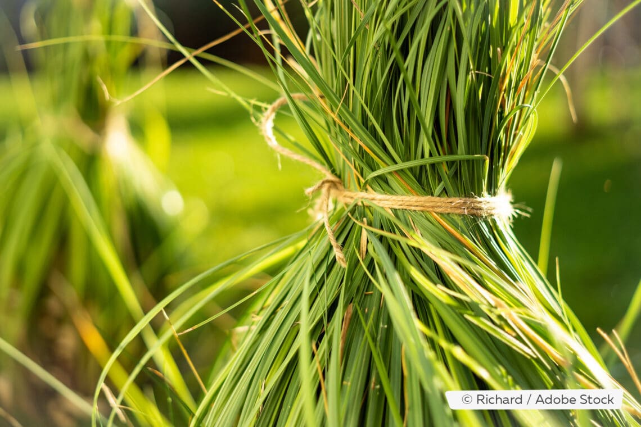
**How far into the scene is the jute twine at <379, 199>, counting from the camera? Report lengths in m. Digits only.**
0.395

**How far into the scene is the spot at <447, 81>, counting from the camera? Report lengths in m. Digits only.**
0.390

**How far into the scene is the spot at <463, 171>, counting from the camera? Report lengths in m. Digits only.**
0.399

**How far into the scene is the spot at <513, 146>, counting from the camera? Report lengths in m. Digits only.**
0.424

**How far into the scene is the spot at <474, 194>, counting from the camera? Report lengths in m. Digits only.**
0.407

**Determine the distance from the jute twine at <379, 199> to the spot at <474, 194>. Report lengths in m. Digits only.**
0.055

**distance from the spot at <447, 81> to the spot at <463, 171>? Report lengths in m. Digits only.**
0.049

